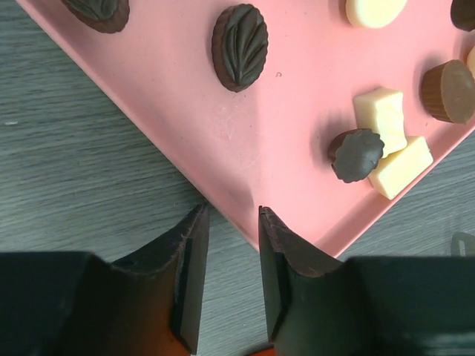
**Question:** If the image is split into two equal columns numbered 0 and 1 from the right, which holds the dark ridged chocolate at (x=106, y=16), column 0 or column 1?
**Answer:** column 1

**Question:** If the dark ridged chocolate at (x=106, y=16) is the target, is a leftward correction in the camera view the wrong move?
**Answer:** no

